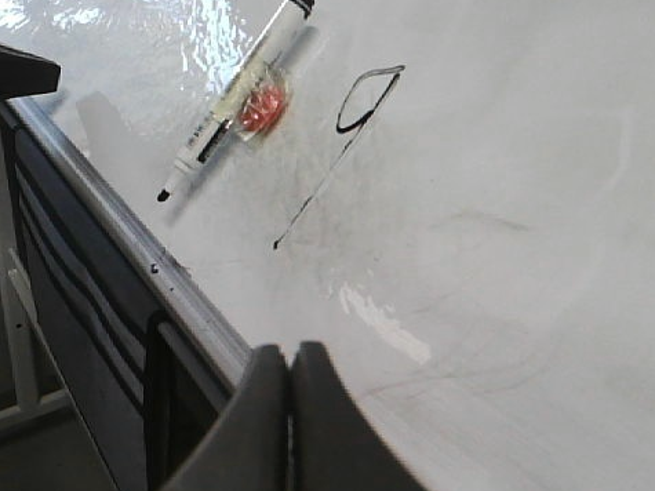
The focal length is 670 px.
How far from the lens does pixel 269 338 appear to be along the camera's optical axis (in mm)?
312

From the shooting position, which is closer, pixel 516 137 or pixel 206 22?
pixel 516 137

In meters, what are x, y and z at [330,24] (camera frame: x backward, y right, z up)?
(-0.370, 0.002, 0.123)

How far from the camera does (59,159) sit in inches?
18.91

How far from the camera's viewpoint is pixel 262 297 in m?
0.32

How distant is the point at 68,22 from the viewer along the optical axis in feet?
1.86

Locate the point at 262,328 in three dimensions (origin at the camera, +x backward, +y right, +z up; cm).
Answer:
(-31.7, -3.0, -3.9)

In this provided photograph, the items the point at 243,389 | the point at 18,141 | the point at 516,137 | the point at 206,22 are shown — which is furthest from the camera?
the point at 18,141

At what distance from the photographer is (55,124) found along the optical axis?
20.17 inches

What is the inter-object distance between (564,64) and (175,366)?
26.8cm

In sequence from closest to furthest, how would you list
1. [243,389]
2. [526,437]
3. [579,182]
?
1. [243,389]
2. [526,437]
3. [579,182]

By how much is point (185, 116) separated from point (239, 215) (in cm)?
9.9

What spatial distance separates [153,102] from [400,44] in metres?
0.19

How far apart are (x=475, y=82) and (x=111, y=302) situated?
287 mm

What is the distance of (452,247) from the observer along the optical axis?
276 millimetres

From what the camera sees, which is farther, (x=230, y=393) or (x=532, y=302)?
(x=230, y=393)

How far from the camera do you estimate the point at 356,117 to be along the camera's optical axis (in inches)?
13.10

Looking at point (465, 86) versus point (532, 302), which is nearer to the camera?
point (532, 302)

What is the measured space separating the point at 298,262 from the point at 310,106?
8.9 cm

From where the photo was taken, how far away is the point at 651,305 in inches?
8.98

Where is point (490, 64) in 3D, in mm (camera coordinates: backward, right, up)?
(-299, 72, 80)

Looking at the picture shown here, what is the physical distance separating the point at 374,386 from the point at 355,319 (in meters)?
0.03

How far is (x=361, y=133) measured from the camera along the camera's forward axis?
0.33 metres
